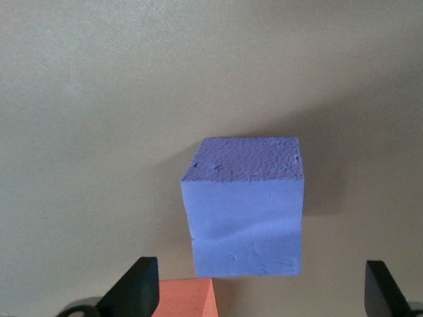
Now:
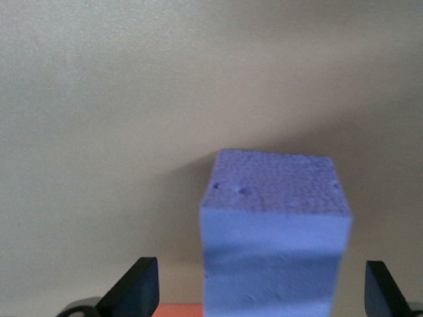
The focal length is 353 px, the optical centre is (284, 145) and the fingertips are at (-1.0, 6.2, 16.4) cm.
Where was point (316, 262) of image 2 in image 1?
[281, 220]
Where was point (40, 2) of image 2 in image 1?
[45, 31]
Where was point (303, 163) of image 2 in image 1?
[272, 144]
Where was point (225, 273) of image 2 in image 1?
[208, 236]
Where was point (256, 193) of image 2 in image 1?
[227, 168]
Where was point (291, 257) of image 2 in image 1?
[259, 217]
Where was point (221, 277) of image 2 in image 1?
[205, 239]
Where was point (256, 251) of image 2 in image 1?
[230, 214]
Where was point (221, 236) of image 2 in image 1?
[200, 204]
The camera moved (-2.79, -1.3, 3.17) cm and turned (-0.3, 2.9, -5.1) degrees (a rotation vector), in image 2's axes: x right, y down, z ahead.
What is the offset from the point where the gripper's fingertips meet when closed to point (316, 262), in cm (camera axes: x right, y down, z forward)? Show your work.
In image 1: (281, 220)
Lens distortion: small
Corrected for the turn = (281, 220) rotated by (0.3, -2.9, 5.1) degrees = (257, 217)
Disparity in x = 257 − 316 = -59 px
Pixels from centre = 257 − 284 = -27 px
Depth = (focal length × move right − pixels from centre × move ahead) ÷ disparity = (353 × (-2.79) − (-27) × 3.17) ÷ (-59) = (-984.87 − (-85.59)) ÷ (-59) = -899.28 ÷ (-59) = 15.2 cm
Right of the camera = (x − centre x) × depth ÷ focal length = (316 − 284) × 15.2 ÷ 353 = 1.4 cm
Down from the camera = (y − centre y) × depth ÷ focal length = (262 − 145) × 15.2 ÷ 353 = 5.0 cm
From the fingertips = (right, down, depth) − fingertips = (1.4, 5.0, 15.2) − (-1.0, 6.2, 16.4) = (2.4, -1.2, -1.2) cm
Would the fingertips close on that exact spot? maybe
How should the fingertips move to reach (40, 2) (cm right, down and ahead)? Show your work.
In image 1: (45, 31)
Lens distortion: small
Corrected for the turn = (45, 31) rotated by (0.3, -2.9, 5.1) degrees = (29, 2)
Disparity in x = 29 − 40 = -11 px
Pixels from centre = 29 − 284 = -255 px
Depth = (focal length × move right − pixels from centre × move ahead) ÷ disparity = (353 × (-2.79) − (-255) × 3.17) ÷ (-11) = (-984.87 − (-808.35)) ÷ (-11) = -176.52 ÷ (-11) = 16.0 cm
Right of the camera ≈ -11.2 cm
Down from the camera ≈ -6.6 cm
From the fingertips = (right, down, depth) − fingertips = (-11.2, -6.6, 16.0) − (-1.0, 6.2, 16.4) = (-10.2, -12.8, -0.4) cm
Would the fingertips close on that exact spot? no
